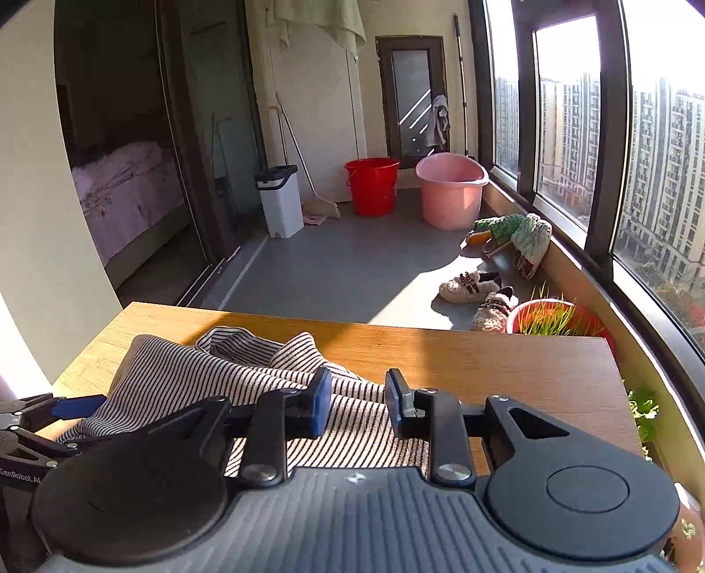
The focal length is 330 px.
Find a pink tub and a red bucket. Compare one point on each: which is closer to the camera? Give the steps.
Pink tub: at (449, 189), depth ≈ 158.6 cm
Red bucket: at (372, 185), depth ≈ 185.9 cm
Comparison: 158.6 < 185.9
Closer: pink tub
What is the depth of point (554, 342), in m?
0.255
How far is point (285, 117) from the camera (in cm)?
178.6
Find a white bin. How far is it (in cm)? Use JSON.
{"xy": [279, 198], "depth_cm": 168.0}
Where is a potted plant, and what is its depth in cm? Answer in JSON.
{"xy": [550, 318], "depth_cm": 85.6}
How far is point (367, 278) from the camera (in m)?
1.422
